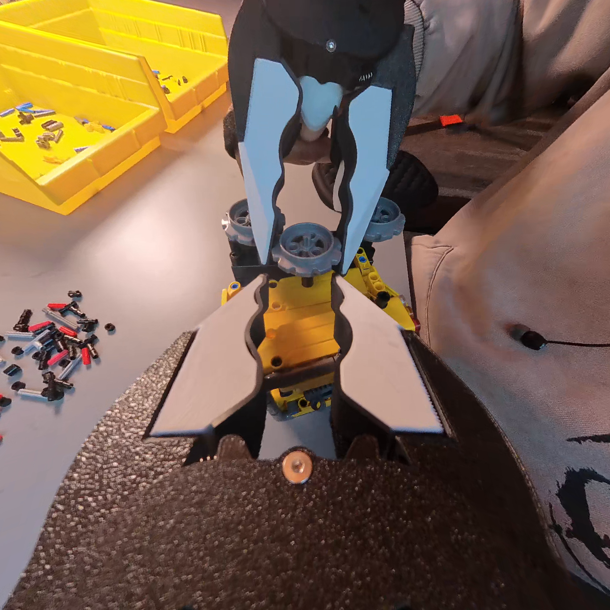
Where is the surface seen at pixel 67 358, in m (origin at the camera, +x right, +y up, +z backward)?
(-0.215, -0.048, -0.231)

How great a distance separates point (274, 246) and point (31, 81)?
0.583 meters

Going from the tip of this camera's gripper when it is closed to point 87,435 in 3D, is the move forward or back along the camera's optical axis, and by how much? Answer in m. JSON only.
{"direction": "forward", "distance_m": 0.050}

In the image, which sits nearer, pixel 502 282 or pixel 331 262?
pixel 331 262

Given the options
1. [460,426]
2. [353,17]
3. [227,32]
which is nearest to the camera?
[460,426]

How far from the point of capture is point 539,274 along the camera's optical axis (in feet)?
0.578

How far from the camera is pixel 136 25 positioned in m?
0.482

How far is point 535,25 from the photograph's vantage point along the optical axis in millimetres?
219

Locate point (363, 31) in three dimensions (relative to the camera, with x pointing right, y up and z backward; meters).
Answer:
(0.029, 0.138, -0.129)

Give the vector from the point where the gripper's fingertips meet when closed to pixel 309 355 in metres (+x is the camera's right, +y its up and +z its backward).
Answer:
(0.002, -0.041, 0.019)

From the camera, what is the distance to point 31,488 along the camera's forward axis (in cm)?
18.4

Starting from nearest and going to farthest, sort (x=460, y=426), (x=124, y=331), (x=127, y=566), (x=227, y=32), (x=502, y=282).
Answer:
(x=127, y=566) < (x=460, y=426) < (x=502, y=282) < (x=124, y=331) < (x=227, y=32)

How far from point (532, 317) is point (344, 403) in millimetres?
177

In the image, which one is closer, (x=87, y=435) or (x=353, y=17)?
(x=353, y=17)

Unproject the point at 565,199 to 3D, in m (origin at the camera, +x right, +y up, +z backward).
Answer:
(0.175, 0.071, -0.172)

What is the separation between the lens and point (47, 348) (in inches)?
9.11

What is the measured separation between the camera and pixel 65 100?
1.338ft

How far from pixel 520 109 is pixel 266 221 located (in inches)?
12.59

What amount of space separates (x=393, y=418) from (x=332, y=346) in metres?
0.072

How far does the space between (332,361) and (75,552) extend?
10.4cm

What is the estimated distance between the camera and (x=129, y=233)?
31.2 centimetres

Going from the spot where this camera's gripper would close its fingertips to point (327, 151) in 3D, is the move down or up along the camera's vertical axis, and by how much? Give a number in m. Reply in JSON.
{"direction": "up", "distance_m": 0.106}

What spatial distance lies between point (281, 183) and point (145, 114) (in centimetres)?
35.7

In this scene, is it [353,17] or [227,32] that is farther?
[227,32]

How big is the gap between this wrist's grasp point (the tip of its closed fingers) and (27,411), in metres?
0.253

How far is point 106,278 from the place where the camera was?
0.911ft

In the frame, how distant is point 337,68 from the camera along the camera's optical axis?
13.8 centimetres
